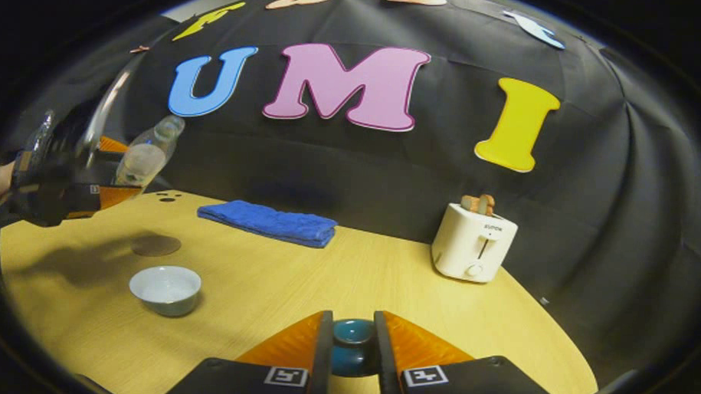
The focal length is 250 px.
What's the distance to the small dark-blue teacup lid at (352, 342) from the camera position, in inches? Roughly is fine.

4 inches.

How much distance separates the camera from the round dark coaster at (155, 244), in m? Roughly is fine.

0.34 meters.

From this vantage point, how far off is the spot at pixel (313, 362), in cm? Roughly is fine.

8 centimeters.

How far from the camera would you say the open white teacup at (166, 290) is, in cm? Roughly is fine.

21 centimeters.

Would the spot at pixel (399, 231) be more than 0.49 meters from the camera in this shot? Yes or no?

Yes.

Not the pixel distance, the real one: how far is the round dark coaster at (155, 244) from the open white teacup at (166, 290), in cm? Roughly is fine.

20 centimeters.

